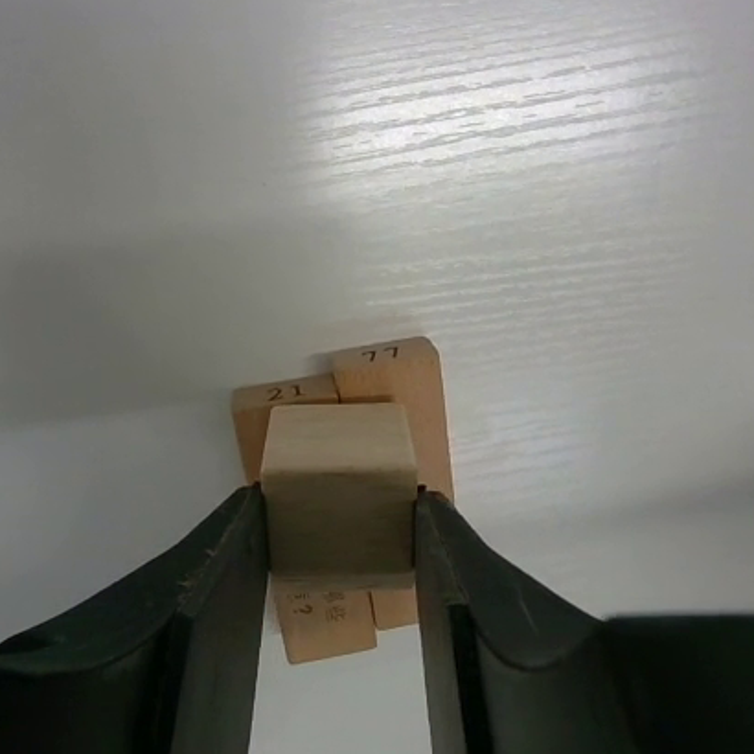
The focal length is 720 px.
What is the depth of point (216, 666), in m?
0.094
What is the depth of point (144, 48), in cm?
14.4
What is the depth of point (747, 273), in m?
0.183
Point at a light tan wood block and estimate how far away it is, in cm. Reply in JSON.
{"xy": [339, 477], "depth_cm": 13.6}
